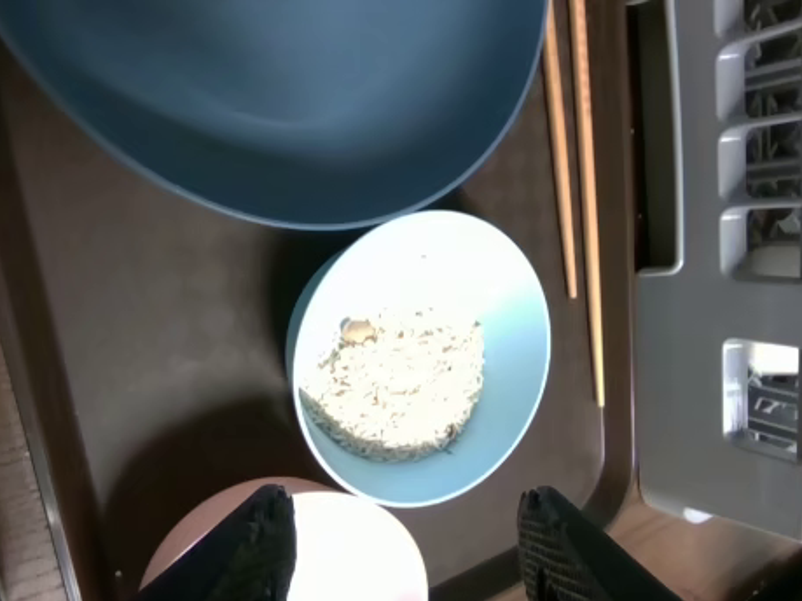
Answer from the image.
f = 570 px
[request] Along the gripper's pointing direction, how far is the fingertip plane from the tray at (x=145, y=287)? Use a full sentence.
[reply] The approach depth from the fingertips to the tray at (x=145, y=287) is about 5.0 in.
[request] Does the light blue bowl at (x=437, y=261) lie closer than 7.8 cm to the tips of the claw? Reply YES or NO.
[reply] NO.
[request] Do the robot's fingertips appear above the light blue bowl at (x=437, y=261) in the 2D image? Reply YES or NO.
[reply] NO.
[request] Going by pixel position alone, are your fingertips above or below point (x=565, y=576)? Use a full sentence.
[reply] The fingertips appear above point (x=565, y=576) in the photo.
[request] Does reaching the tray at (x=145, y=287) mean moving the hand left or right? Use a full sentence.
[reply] The tray at (x=145, y=287) lies to the gripper's left.
